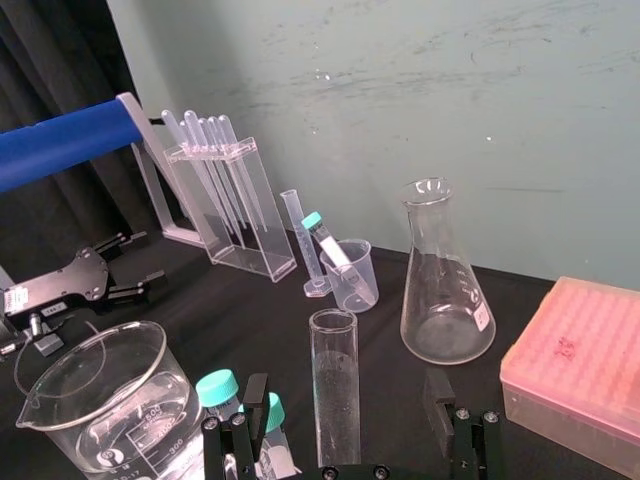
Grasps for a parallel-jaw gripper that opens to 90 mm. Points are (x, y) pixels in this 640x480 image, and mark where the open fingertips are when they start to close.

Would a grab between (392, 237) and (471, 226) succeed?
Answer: Yes

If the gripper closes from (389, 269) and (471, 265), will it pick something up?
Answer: No

